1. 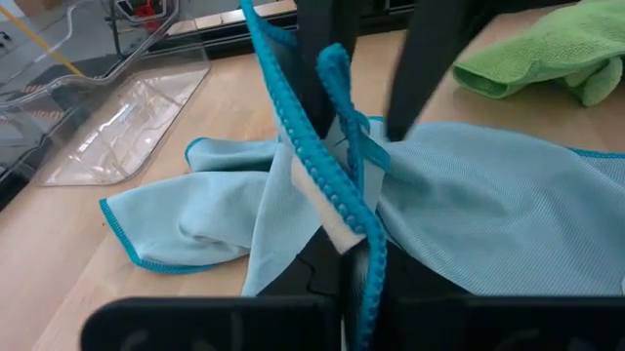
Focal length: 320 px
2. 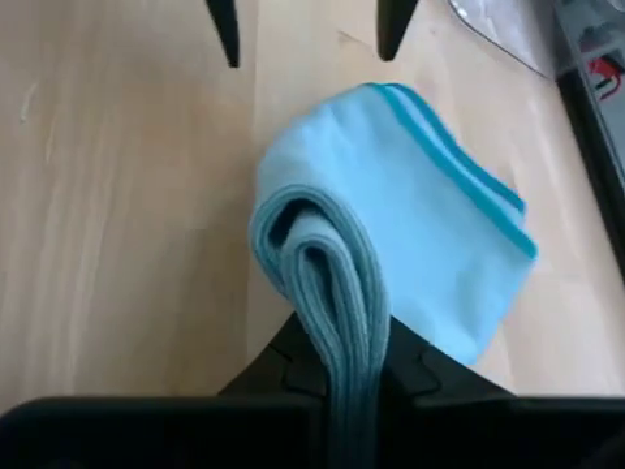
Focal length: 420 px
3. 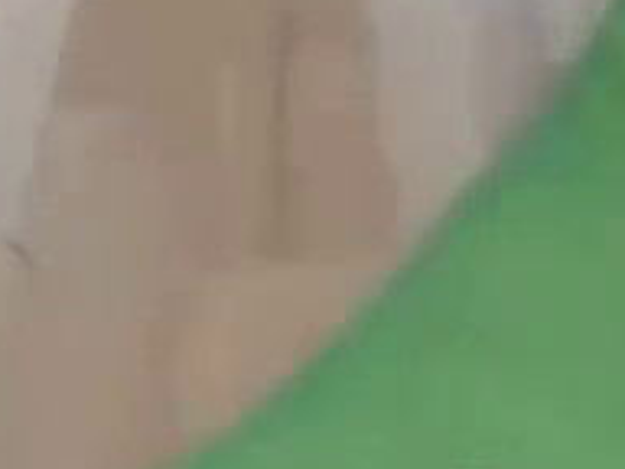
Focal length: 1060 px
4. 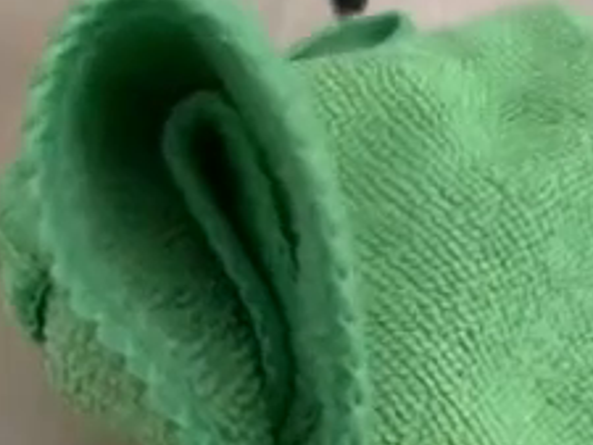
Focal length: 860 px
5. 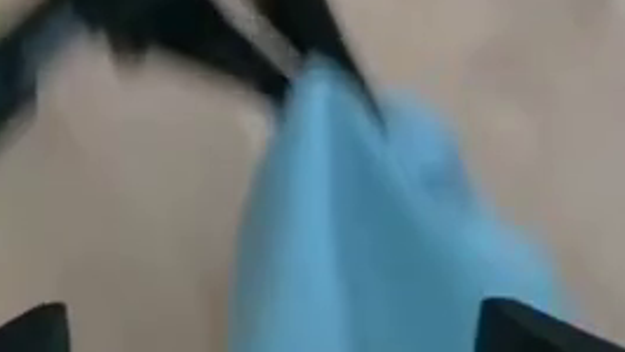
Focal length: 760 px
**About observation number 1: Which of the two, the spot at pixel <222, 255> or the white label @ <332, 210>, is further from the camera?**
the spot at pixel <222, 255>

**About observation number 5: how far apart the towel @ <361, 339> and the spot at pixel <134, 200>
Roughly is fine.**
15 cm

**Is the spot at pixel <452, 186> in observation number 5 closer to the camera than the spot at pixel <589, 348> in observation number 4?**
no

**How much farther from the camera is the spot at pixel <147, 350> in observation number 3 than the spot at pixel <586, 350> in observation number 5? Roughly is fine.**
14 cm

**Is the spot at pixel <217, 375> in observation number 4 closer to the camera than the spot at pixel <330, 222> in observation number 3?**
yes

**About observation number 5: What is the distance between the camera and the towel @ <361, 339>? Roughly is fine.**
19 cm

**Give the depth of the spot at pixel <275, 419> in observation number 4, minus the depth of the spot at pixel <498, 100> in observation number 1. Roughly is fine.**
-17 cm

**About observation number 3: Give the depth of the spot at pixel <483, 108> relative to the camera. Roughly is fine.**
28 cm

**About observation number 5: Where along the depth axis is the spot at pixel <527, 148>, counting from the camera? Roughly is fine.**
32 cm

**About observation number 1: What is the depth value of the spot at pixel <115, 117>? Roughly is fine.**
41 cm

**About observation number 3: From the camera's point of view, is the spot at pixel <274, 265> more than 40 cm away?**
no

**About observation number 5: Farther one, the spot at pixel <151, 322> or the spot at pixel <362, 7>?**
the spot at pixel <362, 7>

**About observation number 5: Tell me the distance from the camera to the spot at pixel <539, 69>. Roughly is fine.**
35 cm

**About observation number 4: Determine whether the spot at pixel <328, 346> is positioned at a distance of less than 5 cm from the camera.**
no

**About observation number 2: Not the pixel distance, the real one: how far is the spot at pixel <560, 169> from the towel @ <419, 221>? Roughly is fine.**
21 cm

